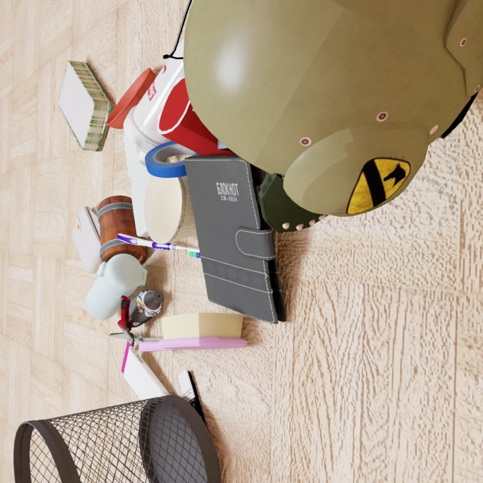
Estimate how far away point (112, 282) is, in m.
1.04
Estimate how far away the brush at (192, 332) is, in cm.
88.1
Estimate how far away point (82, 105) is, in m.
1.26
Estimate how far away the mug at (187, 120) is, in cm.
81.5
